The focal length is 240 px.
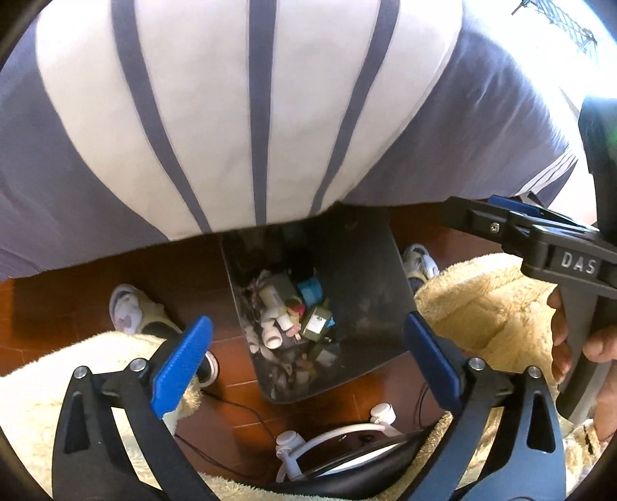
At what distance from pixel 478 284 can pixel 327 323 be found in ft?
0.892

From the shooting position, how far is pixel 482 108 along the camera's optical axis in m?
0.119

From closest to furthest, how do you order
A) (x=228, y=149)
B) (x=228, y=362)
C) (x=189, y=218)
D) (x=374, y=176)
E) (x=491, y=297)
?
(x=228, y=149), (x=189, y=218), (x=374, y=176), (x=491, y=297), (x=228, y=362)

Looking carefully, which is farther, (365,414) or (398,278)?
(365,414)

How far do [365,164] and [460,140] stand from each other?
9.1 cm

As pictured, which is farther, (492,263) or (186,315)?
(186,315)

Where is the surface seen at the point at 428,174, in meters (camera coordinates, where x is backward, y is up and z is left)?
(-0.211, 0.075, -0.120)

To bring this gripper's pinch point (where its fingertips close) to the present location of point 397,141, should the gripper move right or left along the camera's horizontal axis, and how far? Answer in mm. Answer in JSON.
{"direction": "right", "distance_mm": 64}

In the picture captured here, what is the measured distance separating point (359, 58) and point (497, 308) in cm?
33.5

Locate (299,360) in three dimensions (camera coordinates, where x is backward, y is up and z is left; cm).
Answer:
(-39.5, -20.2, 1.9)

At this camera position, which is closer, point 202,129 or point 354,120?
point 202,129

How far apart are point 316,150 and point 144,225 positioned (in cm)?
15.3

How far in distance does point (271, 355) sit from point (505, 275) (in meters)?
0.411

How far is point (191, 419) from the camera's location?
33.0 centimetres

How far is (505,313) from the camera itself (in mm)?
230

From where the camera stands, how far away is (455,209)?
0.380 ft

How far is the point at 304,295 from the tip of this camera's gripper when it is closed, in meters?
0.313

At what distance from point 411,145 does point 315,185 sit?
8.4cm

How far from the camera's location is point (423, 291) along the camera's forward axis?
0.369 m

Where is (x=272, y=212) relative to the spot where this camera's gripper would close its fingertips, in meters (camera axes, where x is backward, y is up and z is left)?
(-0.078, 0.067, 0.033)

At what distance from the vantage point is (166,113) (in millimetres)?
81

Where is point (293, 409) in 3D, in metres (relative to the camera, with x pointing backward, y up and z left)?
(-0.383, -0.312, 0.031)

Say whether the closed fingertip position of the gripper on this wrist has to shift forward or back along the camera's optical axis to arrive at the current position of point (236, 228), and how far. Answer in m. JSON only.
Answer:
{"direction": "forward", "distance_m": 0.089}

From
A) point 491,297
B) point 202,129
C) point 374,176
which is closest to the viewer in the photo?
point 202,129

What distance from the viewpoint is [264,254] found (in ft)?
1.439

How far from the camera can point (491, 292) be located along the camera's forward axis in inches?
10.53

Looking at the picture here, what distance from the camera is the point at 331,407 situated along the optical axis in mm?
401
